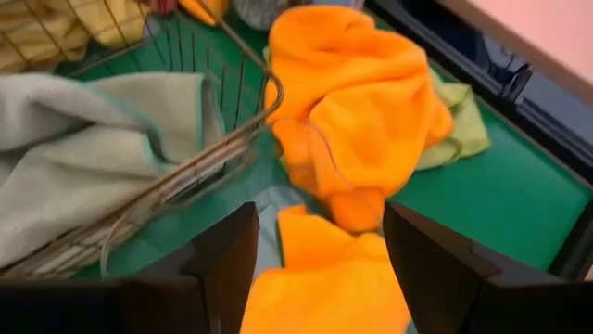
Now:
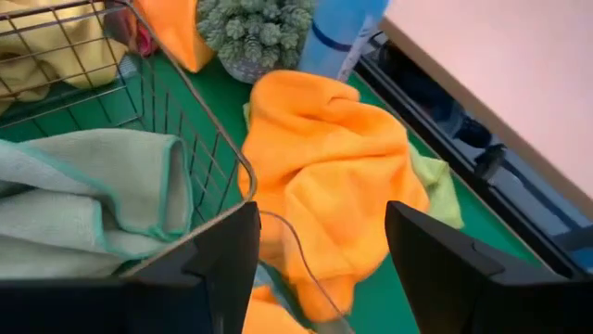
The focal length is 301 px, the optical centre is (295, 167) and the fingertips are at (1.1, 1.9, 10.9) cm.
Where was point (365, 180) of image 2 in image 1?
[386, 100]
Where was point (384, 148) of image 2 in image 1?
[402, 70]
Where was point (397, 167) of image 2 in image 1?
[417, 87]
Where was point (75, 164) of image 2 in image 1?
[122, 101]
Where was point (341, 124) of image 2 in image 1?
[357, 52]
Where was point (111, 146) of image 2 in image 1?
[149, 87]
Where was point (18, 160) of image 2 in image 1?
[76, 93]
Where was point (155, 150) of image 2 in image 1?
[187, 88]
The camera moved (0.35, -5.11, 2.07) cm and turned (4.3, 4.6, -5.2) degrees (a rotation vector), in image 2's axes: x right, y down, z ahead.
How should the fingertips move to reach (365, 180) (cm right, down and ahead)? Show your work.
In image 1: (386, 100)
Lens distortion: small
Corrected for the turn = (386, 100) rotated by (-4.3, -4.6, 5.2) degrees = (364, 132)
Shift in y = 132 - 180 = -48 px
Pixels from centre = 132 - 167 = -35 px
Depth = (focal length * move down - pixels from centre * move ahead) / shift = (301 * (-5.11) - (-35) * 2.07) / (-48) = (-1538.11 - (-72.45)) / (-48) = -1465.66 / (-48) = 30.5 cm
Right of the camera = (x - centre x) * depth / focal length = (365 - 295) * 30.5 / 301 = 7.1 cm
Down from the camera = (y - centre y) * depth / focal length = (180 - 167) * 30.5 / 301 = 1.3 cm
From the fingertips = (right, down, depth) - fingertips = (7.1, 1.3, 30.5) - (1.1, 1.9, 10.9) = (6.0, -0.6, 19.6) cm
Between the fingers? no
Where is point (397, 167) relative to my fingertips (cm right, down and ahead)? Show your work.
In image 1: (417, 87)
Lens distortion: small
Corrected for the turn = (417, 87) rotated by (-4.3, -4.6, 5.2) degrees = (393, 122)
Shift in y = 122 - 167 = -45 px
Pixels from centre = 122 - 167 = -45 px
Depth = (focal length * move down - pixels from centre * move ahead) / shift = (301 * (-5.11) - (-45) * 2.07) / (-45) = (-1538.11 - (-93.15)) / (-45) = -1444.96 / (-45) = 32.1 cm
Right of the camera = (x - centre x) * depth / focal length = (397 - 295) * 32.1 / 301 = 10.9 cm
Down from the camera = (y - centre y) * depth / focal length = (167 - 167) * 32.1 / 301 = 0.0 cm
From the fingertips = (right, down, depth) - fingertips = (10.9, 0.0, 32.1) - (1.1, 1.9, 10.9) = (9.8, -1.9, 21.2) cm
Between the fingers? no
